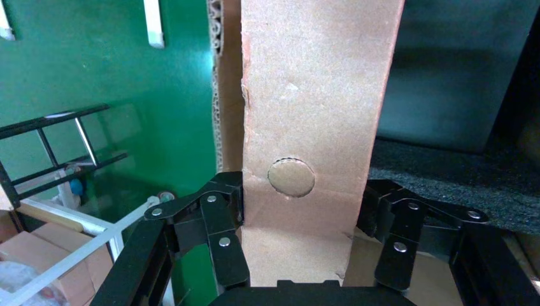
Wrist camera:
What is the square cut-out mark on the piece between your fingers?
It's round, not square.

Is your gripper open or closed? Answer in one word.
Open

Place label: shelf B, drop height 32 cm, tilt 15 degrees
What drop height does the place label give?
The label gives a drop height of 32 cm.

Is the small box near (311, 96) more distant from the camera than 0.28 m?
no

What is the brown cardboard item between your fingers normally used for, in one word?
Packaging

